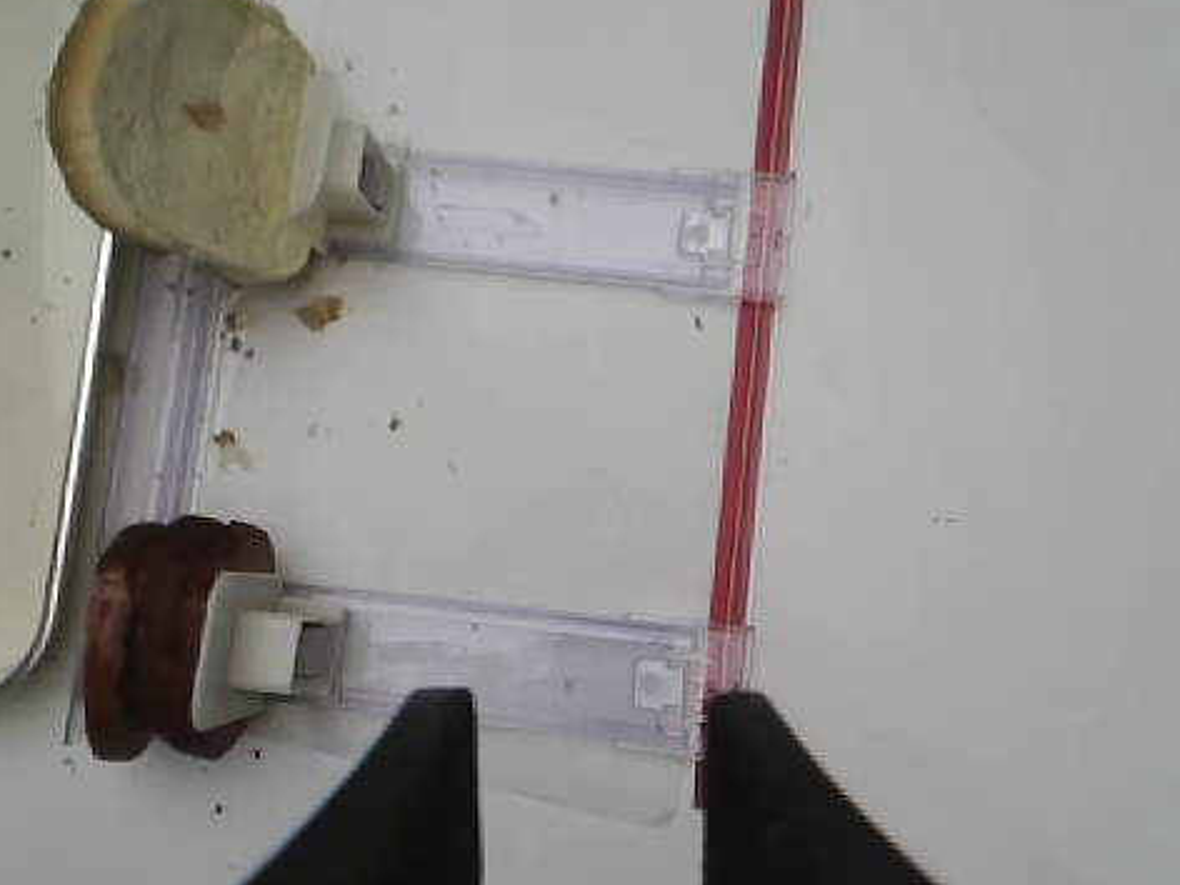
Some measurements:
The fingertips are 231 mm off the table.
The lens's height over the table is 353 mm.
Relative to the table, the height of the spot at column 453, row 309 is 0 mm.
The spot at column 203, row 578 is 55 mm above the table.
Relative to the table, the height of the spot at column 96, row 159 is 80 mm.
